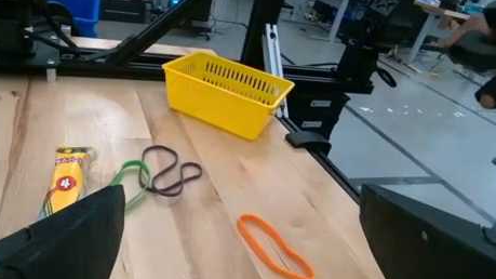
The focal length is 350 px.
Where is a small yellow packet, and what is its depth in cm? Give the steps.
Position in the image: (72, 160)
Edges: (52, 179), (84, 187)
Size in the image = sqrt((84 - 52)**2 + (187 - 179)**2) = 33 px
True size ~ 2.5 cm
Distance from the camera = focal length * true size / size in the image = 350 * 2.5 / 33 = 26.5 cm
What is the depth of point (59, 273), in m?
0.070
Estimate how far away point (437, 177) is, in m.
2.201
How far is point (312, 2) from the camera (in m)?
4.846
